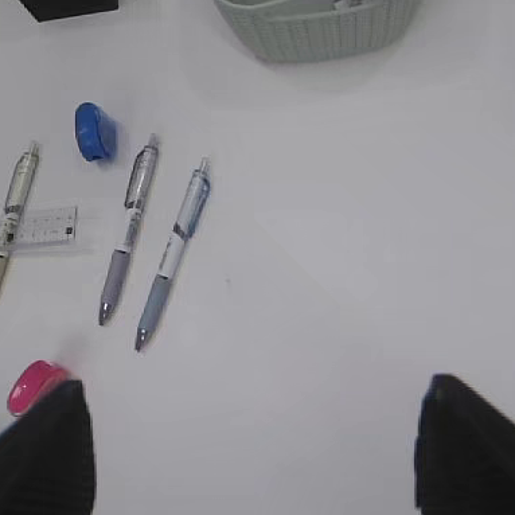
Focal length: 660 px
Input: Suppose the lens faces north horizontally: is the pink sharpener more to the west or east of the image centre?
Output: west
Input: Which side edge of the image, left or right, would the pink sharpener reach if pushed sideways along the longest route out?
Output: right
